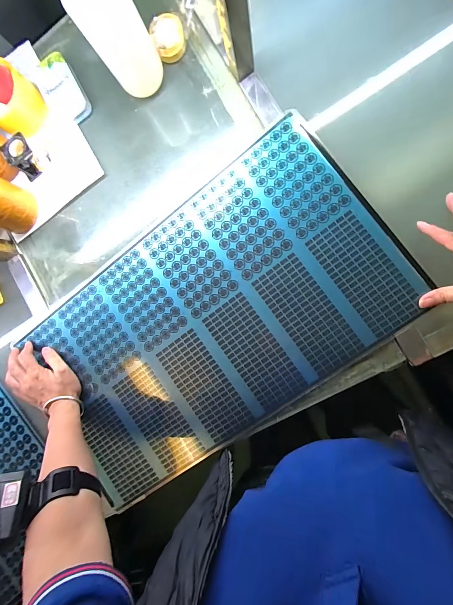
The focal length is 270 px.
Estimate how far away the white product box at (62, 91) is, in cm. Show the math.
Edges: (45, 57), (81, 122)
Physical span ≈ 12.4 cm
Span in pixels = sqrt((81 - 45)^2 + (122 - 57)^2) = 74 px
Depth = focal length * physical span / span in pixels = 270 * 12.4 / 74 = 45.2 cm
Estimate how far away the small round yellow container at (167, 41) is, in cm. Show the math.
Edges: (158, 15), (178, 61)
Physical span ≈ 7.6 cm
Span in pixels = sqrt((178 - 158)^2 + (61 - 15)^2) = 50 px
Depth = focal length * physical span / span in pixels = 270 * 7.6 / 50 = 41.0 cm
